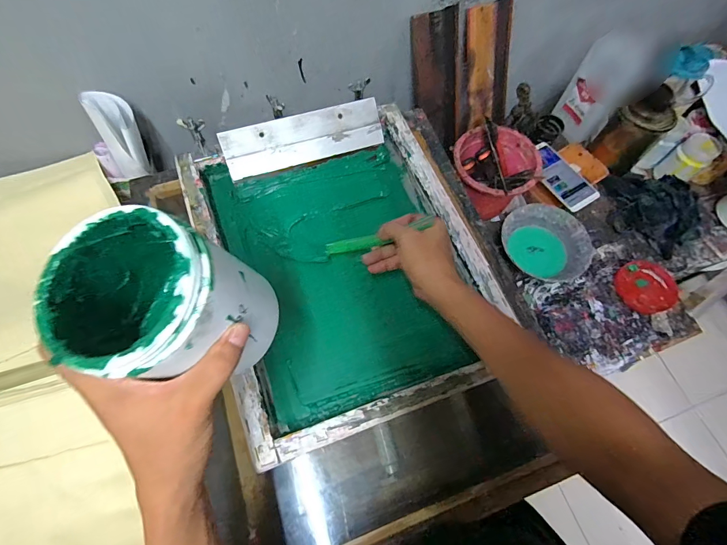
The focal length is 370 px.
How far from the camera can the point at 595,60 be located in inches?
29.41

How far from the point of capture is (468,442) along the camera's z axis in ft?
1.748

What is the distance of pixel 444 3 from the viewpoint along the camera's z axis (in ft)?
2.064

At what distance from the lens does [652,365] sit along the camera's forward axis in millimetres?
1456

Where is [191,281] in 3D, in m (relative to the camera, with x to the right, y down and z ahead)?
(-0.096, 0.005, 0.208)

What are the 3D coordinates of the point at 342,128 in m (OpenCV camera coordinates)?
(-0.032, -0.224, 0.578)

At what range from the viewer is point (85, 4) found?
58.8cm

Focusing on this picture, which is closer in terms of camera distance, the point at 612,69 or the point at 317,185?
the point at 317,185

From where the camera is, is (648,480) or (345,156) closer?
(648,480)

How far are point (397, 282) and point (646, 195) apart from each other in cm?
60.4

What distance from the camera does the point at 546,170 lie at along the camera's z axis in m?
0.736

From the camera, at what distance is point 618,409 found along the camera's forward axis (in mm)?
325

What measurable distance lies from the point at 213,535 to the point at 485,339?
0.947 feet

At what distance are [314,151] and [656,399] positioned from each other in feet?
5.478

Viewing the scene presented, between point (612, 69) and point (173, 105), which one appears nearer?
point (173, 105)

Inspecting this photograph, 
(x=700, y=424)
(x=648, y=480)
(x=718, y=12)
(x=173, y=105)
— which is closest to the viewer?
(x=648, y=480)

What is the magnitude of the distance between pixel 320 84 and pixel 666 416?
174.2 centimetres

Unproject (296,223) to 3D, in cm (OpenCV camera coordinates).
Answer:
(-10.2, -7.5, 56.5)

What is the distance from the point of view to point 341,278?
0.520 m

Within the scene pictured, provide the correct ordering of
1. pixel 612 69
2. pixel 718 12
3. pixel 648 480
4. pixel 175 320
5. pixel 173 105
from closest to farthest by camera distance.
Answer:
1. pixel 175 320
2. pixel 648 480
3. pixel 173 105
4. pixel 612 69
5. pixel 718 12

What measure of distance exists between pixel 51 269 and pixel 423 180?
45.8 cm

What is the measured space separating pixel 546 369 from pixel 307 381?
277 millimetres

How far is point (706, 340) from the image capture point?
1.421 metres
